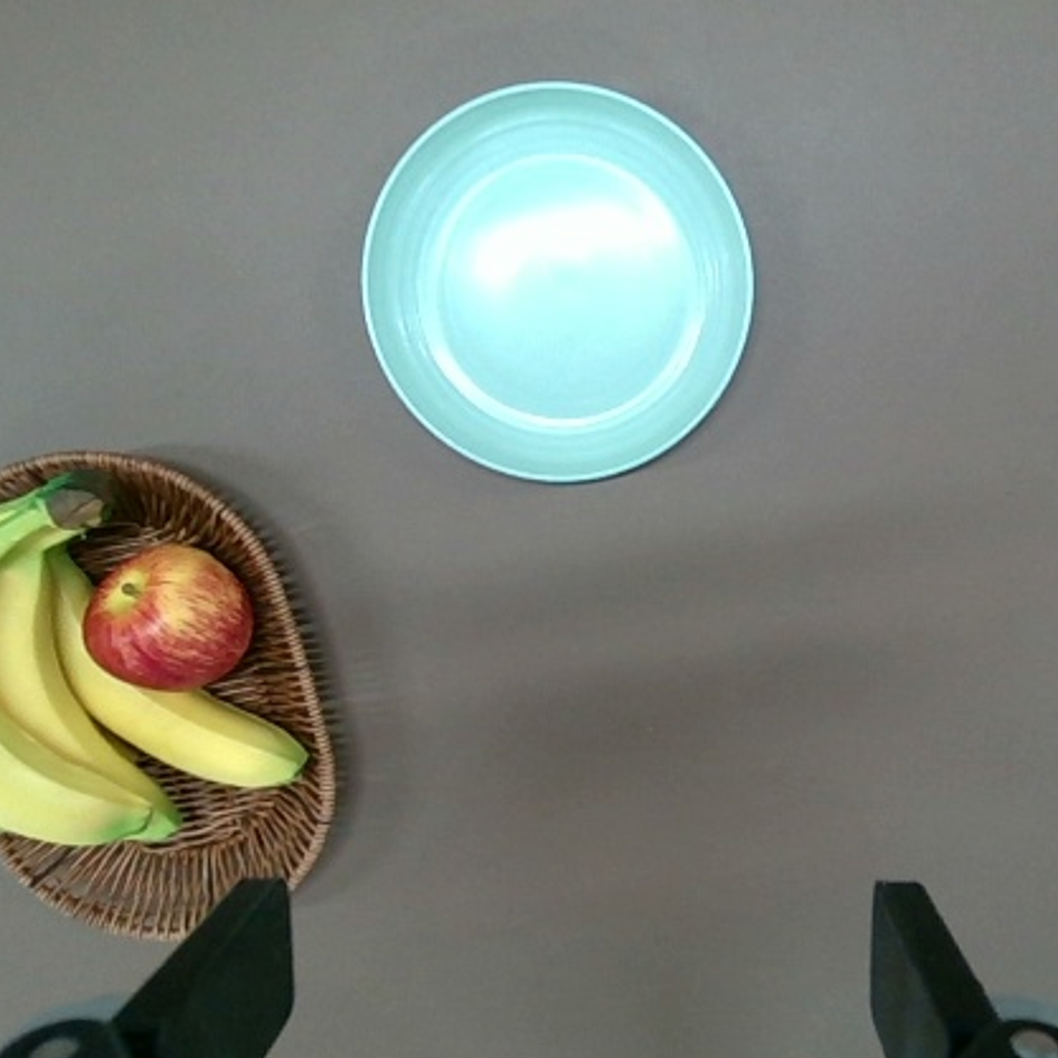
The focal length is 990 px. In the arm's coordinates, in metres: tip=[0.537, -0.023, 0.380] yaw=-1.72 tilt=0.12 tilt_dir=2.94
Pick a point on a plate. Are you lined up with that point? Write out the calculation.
Plate: at (556, 254)
Spot straight below the gripper: (632, 500)
Gap right in the picture: about -0.037 m
Gap up in the picture: about 0.130 m
Picture right, in the arm's axes = (cos(yaw), sin(yaw)) = (cos(-1.72), sin(-1.72)) = (-0.149, -0.989)
Picture up, in the arm's axes = (-sin(yaw), cos(yaw)) = (0.989, -0.149)
Move = gap right * picture right + gap up * picture up = -0.037 * (-0.149, -0.989) + 0.130 * (0.989, -0.149) = (0.134, 0.017) m
New position = tip + move = (0.537, -0.023) + (0.134, 0.017) = (0.671, -0.006) m
Distance to move = sqrt(0.134^2 + 0.017^2) = 0.135 m
Lined up (within 0.02 m)? 0.135 >= 0.02, so no
